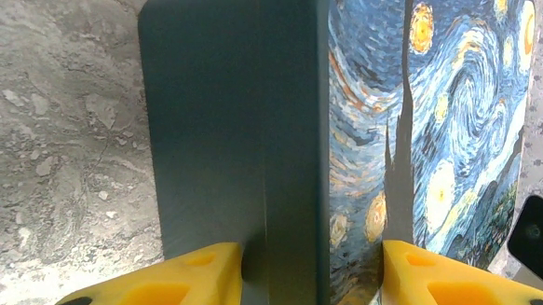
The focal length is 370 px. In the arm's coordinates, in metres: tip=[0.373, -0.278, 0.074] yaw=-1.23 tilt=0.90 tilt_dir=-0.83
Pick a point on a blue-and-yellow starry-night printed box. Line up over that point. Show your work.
Blue-and-yellow starry-night printed box: at (438, 88)
Going straight down, the gripper lands at: (307, 263)
Gap right in the picture ≈ 0.035 m
Gap up in the picture ≈ 0.044 m
Picture right, in the arm's axes = (cos(yaw), sin(yaw)) = (cos(-1.23), sin(-1.23)) = (0.334, -0.942)
Picture up, in the arm's axes = (-sin(yaw), cos(yaw)) = (0.942, 0.334)
Move = gap right × picture right + gap up × picture up = 0.035 × (0.334, -0.942) + 0.044 × (0.942, 0.334) = (0.053, -0.018) m
Goal = tip + move = (0.373, -0.278) + (0.053, -0.018) = (0.426, -0.296) m
Distance to move = √(0.053² + (-0.018)²) = 0.056 m
Lined up already (within 0.02 m)? 0.056 ≥ 0.02, so no
